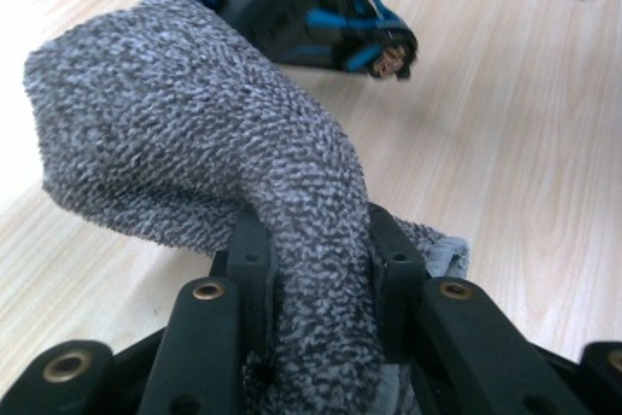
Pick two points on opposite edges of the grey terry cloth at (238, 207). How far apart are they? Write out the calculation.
Actual size ≈ 9.5 cm
Edges: (72, 30), (382, 361)
Size in pixels = √((382 - 72)² + (361 - 30)²) = 453 px
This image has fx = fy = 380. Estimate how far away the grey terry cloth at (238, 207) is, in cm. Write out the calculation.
Depth = focal length × actual size / size in pixels = 380 × 9.5 / 453 = 8.0 cm
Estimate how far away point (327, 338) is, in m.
0.071
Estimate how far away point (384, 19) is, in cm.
17.4
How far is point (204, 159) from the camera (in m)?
0.084
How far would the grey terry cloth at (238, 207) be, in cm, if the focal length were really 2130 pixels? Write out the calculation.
Depth = focal length × actual size / size in pixels = 2130 × 9.5 / 453 = 44.7 cm
